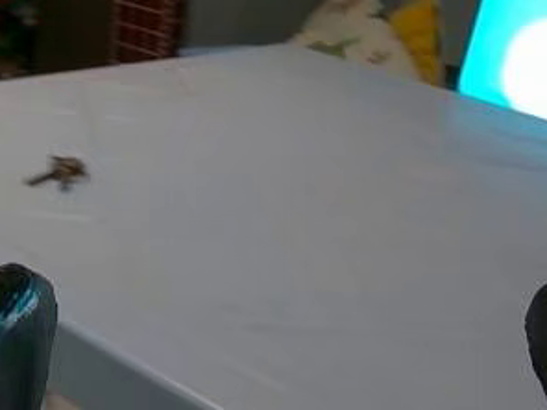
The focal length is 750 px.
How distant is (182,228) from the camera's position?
45.5cm

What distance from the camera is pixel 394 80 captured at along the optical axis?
996mm

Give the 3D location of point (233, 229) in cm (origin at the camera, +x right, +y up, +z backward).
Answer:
(-2.5, -1.6, -46.4)

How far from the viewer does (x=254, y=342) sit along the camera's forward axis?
349 millimetres

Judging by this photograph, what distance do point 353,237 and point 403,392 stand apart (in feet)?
0.545

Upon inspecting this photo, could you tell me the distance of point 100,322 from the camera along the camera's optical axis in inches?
13.62

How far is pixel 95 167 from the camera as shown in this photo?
0.527m

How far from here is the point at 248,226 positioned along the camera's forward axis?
0.473 meters

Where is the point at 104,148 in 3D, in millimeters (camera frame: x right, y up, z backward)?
(-130, 43, -569)

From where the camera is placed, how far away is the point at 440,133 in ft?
2.787

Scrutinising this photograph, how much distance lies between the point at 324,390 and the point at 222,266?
11.7cm

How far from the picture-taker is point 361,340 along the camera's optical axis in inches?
14.36

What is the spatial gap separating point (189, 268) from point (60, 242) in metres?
0.075

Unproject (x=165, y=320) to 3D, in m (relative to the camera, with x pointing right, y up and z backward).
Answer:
(-0.053, -0.056, -0.356)

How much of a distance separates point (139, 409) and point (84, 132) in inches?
13.29

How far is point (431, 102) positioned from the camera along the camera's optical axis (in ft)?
3.051

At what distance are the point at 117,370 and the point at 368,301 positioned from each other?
5.73 inches
